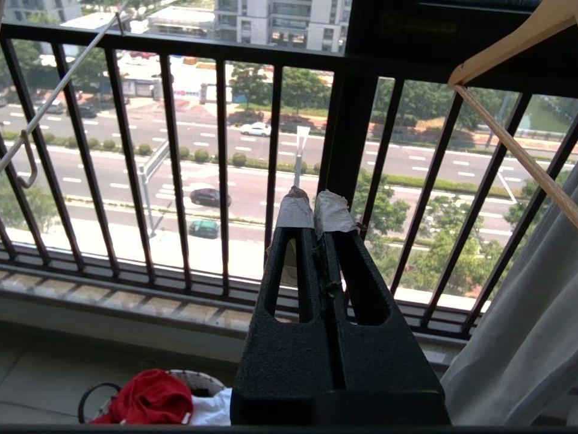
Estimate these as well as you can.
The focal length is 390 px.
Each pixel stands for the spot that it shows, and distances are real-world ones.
(1) The point at (188, 184) is how far from the point at (506, 407)?
Solution: About 33.4 inches.
(2) The point at (31, 248) is how far from the point at (222, 277)?
Solution: About 27.1 inches.
(3) The point at (103, 257) is how far from the point at (193, 34)?
Solution: About 33.1 inches.
(4) I want the depth gap: how far behind the point at (279, 140) is the point at (103, 257)?
Solution: About 14.8 inches.
(5) how much behind the point at (506, 407) is the point at (31, 248)
Solution: About 29.5 inches.
